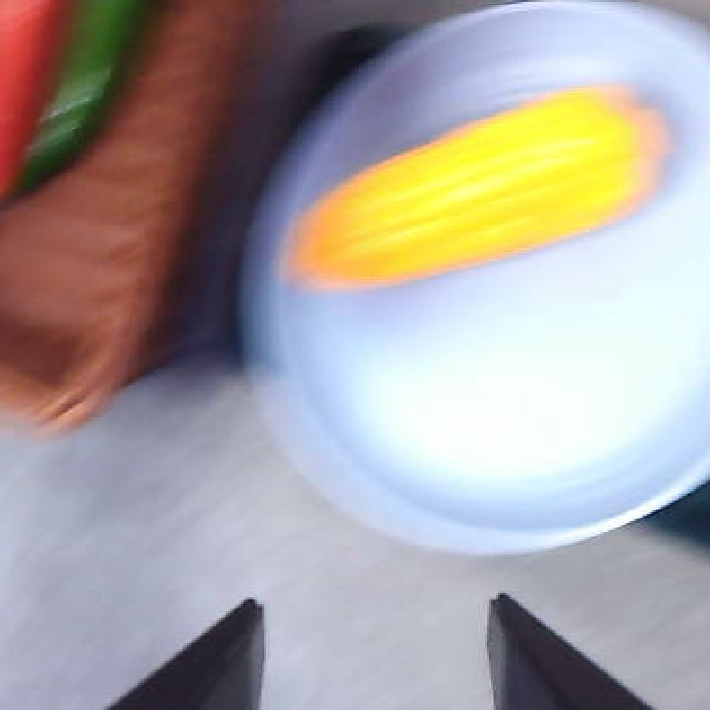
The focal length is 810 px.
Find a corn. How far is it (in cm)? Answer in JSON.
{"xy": [525, 178], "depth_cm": 27.0}
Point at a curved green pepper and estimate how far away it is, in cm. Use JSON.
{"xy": [97, 79], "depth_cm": 37.9}
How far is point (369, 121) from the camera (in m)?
0.33
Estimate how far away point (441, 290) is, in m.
0.32
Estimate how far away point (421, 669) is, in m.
0.31
